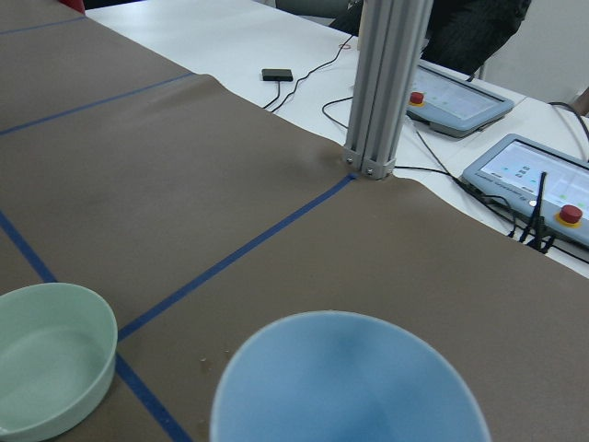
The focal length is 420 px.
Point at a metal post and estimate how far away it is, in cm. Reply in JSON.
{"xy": [396, 25], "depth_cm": 42.7}
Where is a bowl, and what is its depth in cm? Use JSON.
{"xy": [58, 327], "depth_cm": 33.8}
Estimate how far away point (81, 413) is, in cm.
28.4
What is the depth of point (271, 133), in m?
0.576
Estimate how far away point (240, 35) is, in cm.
97.3
